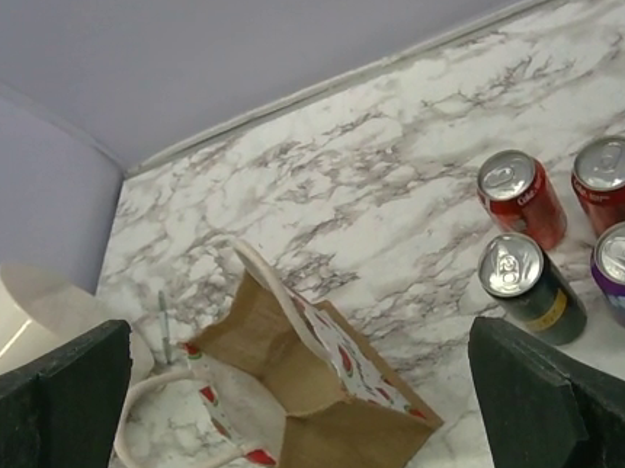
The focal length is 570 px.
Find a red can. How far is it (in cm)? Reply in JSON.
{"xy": [516, 192], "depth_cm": 51.4}
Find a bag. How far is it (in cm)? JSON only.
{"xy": [273, 398], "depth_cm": 68.8}
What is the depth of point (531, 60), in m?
0.711
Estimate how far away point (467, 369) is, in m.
0.592
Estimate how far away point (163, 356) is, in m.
0.852
